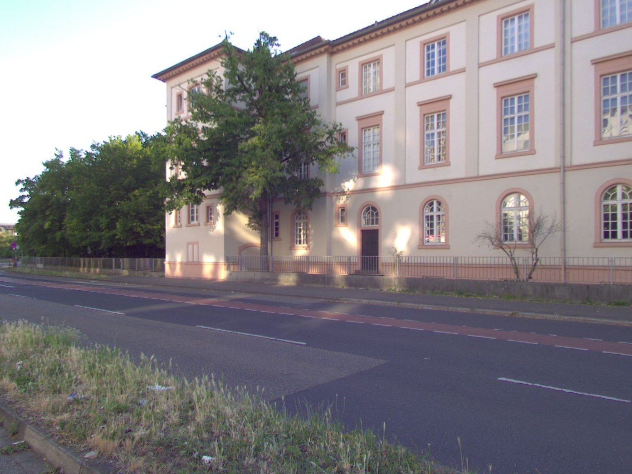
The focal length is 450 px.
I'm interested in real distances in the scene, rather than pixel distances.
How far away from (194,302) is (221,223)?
10619 millimetres

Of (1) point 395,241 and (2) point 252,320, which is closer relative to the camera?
(2) point 252,320

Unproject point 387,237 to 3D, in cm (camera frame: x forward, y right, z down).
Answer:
(2331, 358, 4)

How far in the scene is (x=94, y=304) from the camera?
13823 millimetres

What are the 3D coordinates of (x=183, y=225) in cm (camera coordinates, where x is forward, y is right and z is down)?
(2730, -817, -71)

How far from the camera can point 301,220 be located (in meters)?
26.5

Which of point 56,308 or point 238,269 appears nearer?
point 56,308

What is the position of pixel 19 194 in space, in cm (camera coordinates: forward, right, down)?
(4153, -2847, -397)

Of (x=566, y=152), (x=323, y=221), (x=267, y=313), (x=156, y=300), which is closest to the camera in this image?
(x=267, y=313)

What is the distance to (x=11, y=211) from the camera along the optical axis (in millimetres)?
42912

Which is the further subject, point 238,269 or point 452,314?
point 238,269

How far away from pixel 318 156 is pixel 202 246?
8.97m

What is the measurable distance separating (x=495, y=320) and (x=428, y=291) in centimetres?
582

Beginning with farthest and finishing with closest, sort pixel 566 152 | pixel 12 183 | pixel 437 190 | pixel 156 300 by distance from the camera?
1. pixel 12 183
2. pixel 437 190
3. pixel 566 152
4. pixel 156 300

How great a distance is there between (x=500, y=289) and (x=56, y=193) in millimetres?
35665

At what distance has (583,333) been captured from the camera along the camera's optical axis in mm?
9649

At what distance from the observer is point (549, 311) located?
1280cm

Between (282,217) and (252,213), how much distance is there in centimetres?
184

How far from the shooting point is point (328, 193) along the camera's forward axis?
25.4m

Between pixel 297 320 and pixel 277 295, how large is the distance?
777cm

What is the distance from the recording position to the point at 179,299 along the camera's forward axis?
631 inches

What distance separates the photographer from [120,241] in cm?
3314

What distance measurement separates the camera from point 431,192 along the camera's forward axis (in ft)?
71.9
